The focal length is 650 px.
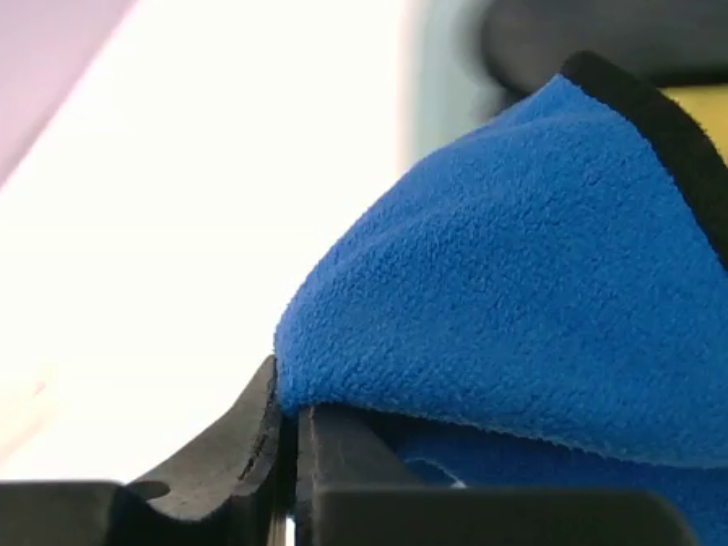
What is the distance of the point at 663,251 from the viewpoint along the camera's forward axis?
0.12m

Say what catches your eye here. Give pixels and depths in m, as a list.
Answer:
- bright blue towel [530, 294]: 0.114 m
- dark towel [660, 26]: 0.278 m

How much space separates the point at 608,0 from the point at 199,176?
36.2 centimetres

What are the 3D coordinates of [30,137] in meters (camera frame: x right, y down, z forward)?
(-0.366, -0.149, 0.681)

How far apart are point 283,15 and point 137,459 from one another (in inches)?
15.76

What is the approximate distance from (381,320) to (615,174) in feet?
0.17

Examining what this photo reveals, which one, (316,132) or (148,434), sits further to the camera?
(148,434)

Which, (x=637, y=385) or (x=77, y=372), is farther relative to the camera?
(x=77, y=372)

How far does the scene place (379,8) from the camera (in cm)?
47.0

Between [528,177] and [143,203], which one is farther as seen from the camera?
[143,203]

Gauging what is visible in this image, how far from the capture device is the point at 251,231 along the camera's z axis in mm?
513

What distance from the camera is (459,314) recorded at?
0.11 m

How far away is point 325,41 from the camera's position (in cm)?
49.2

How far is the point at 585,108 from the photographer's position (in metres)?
0.14

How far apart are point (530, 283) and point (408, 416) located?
0.108 ft

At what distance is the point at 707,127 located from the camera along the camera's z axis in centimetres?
27.2

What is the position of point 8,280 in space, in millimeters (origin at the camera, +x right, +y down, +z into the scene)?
(-352, 7, 612)

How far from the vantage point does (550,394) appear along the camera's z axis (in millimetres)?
107
